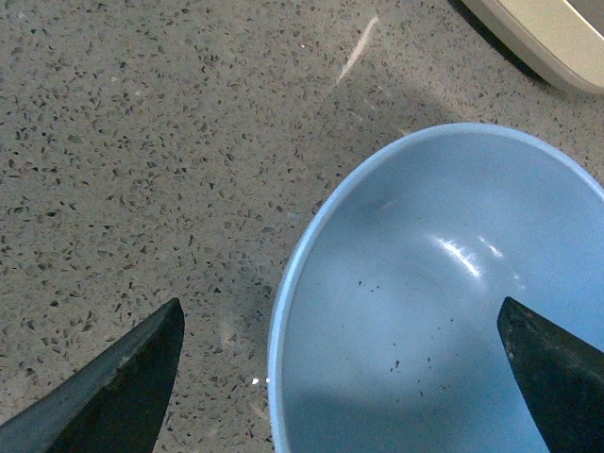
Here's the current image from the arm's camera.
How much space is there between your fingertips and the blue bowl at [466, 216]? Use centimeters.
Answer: The fingertips are 7.8 cm from the blue bowl at [466, 216].
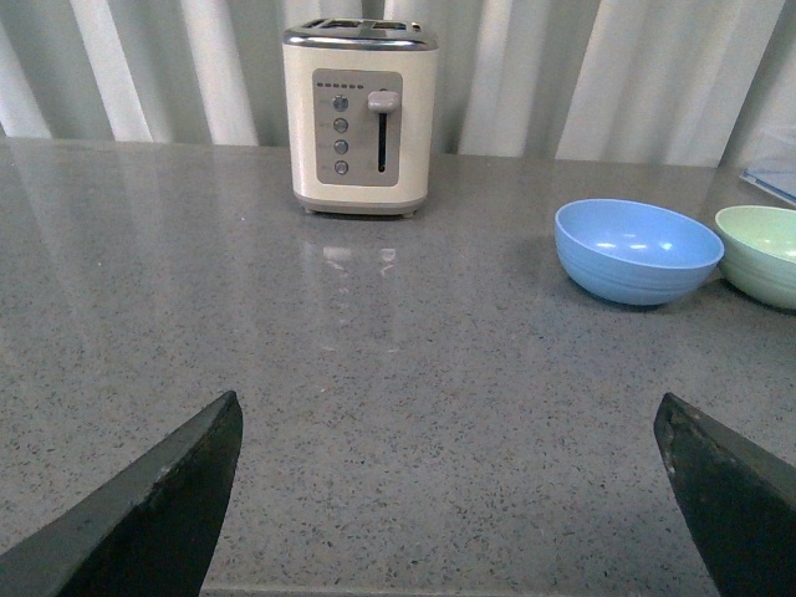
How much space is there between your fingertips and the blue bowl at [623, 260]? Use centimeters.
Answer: The fingertips are 31.4 cm from the blue bowl at [623, 260].
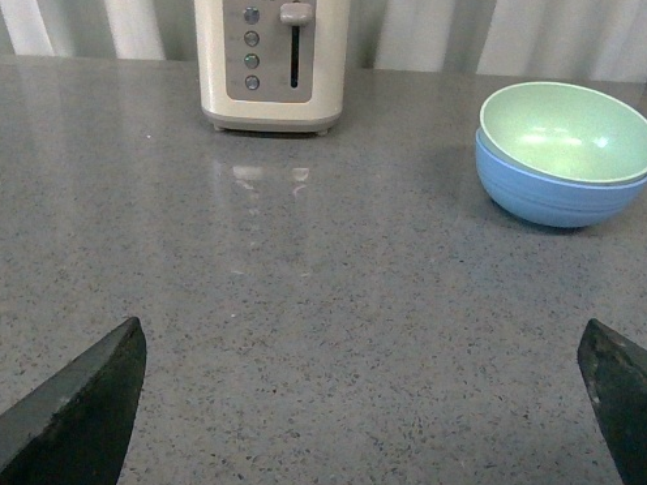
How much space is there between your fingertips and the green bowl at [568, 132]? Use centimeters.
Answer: The fingertips are 43.2 cm from the green bowl at [568, 132].
